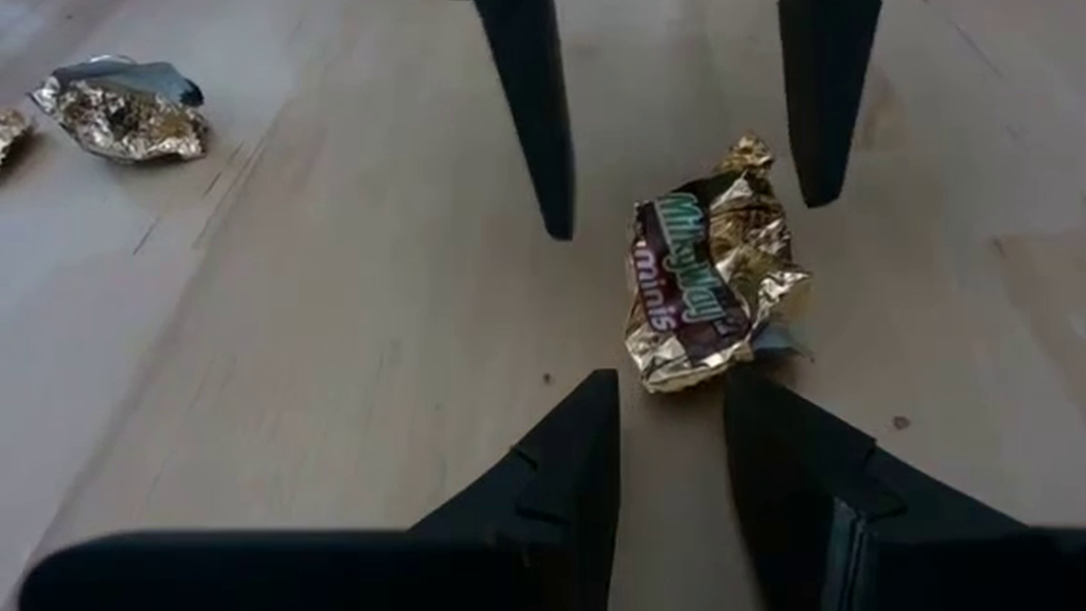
Dragging a cursor across the photo from the right edge to the left edge, which would it pass first, the gold-wrapped candy @ [121, 104] or the gold wrapper @ [720, 285]?
Answer: The gold wrapper
A laser rangefinder at the camera fires one pulse that strikes both the gold-wrapped candy @ [121, 104] and the gold wrapper @ [720, 285]. Does the reflection off the gold-wrapped candy @ [121, 104] come back earlier?
Answer: No
If the aim is to nudge the gold-wrapped candy @ [121, 104] so it ends up nearer the gold wrapper @ [720, 285], should the gripper contact the gold-wrapped candy @ [121, 104] on its right or left side from the camera's perspective?
Answer: Left
Would it be accurate to say the gold-wrapped candy @ [121, 104] is farther from the camera than the gold wrapper @ [720, 285]?
Answer: Yes
